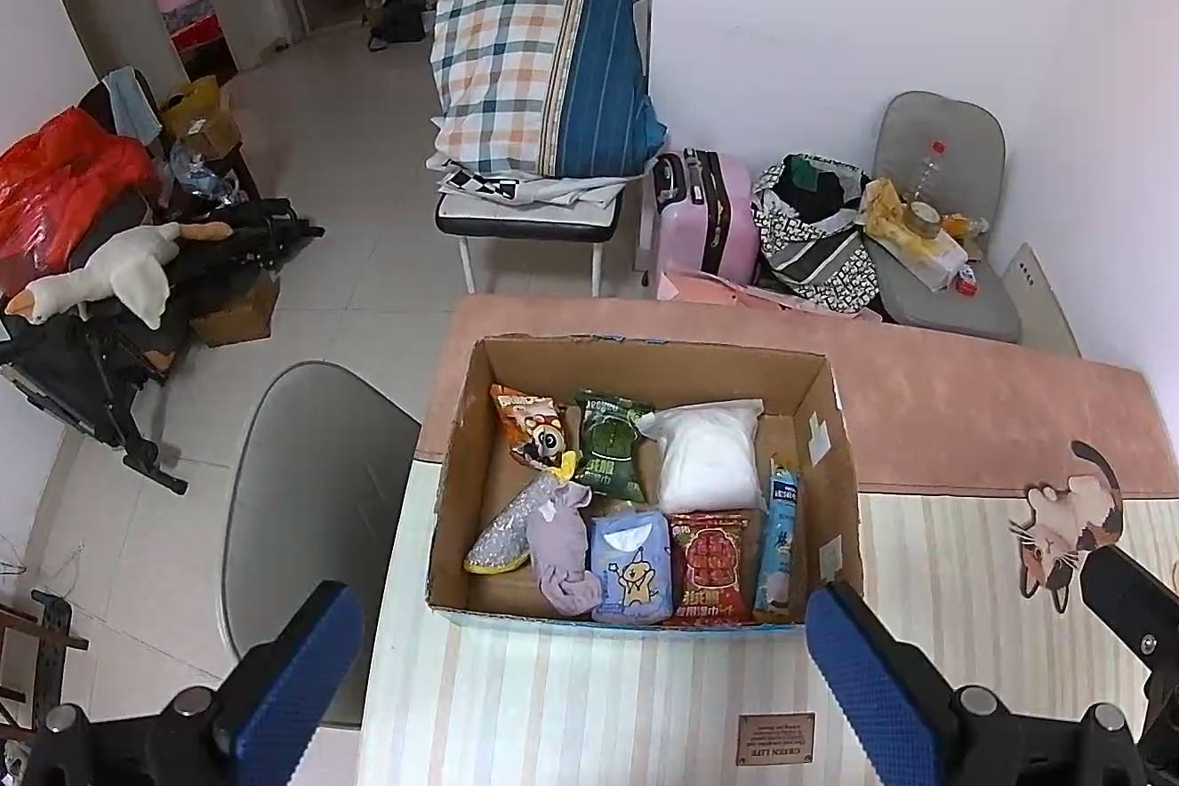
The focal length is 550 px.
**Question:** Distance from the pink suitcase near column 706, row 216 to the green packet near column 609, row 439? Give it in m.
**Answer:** 0.785 metres

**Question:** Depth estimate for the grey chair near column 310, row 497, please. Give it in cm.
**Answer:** 49.2 centimetres

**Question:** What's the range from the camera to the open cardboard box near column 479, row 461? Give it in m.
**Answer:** 0.524 metres

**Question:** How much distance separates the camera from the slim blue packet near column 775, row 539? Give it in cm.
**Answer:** 47.4 centimetres

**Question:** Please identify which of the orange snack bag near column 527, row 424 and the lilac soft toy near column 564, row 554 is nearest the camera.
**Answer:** the lilac soft toy

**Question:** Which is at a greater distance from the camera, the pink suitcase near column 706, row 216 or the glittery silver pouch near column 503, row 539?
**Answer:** the pink suitcase

